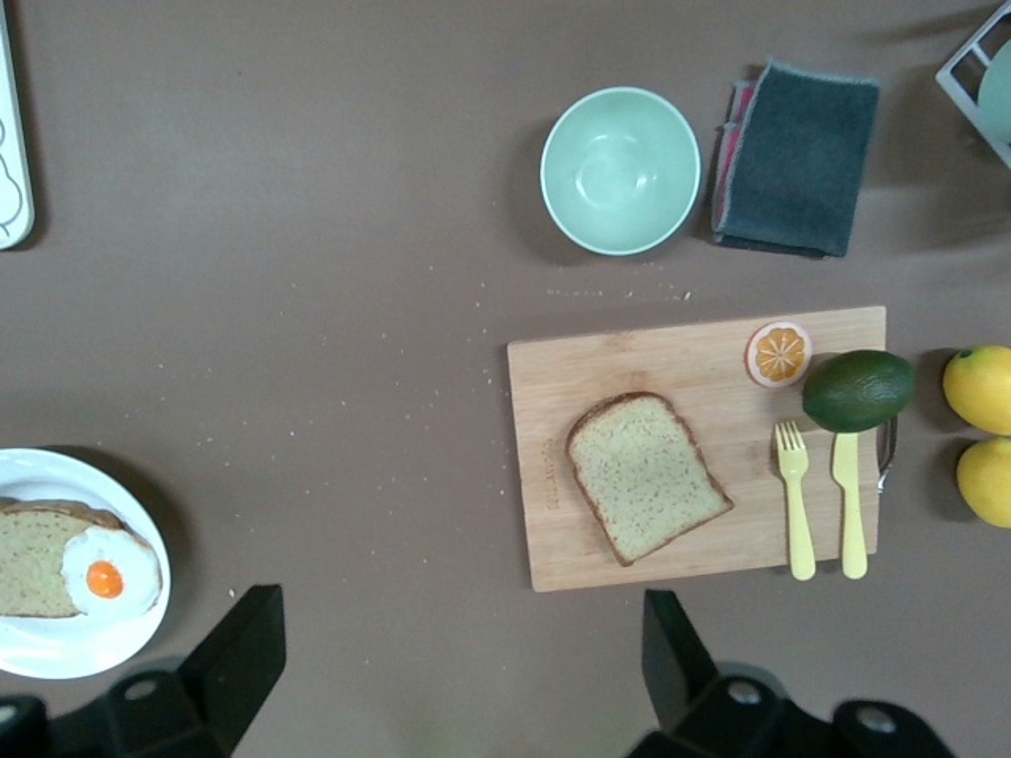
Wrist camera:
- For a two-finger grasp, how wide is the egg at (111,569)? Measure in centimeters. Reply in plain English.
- In reality, the egg at (111,569) is 9.0 cm wide.
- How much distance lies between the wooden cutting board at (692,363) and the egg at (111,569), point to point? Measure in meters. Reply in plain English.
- The Euclidean distance from the wooden cutting board at (692,363) to the egg at (111,569) measures 0.539 m.
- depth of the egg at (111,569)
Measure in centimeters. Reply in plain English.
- The egg at (111,569) has a depth from the camera of 53.1 cm.
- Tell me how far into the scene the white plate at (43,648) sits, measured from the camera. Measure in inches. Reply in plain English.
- Seen from the camera, the white plate at (43,648) lies at a depth of 22.1 in.
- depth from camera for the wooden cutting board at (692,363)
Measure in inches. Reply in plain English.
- The wooden cutting board at (692,363) is at a depth of 20.8 in.
